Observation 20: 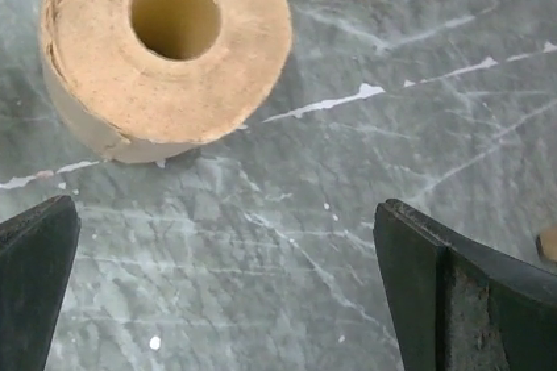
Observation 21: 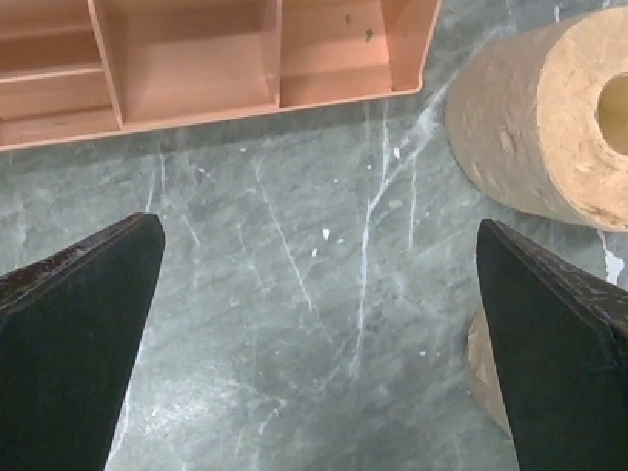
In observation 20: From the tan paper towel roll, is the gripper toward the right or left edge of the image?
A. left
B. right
B
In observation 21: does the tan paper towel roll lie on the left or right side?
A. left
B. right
B
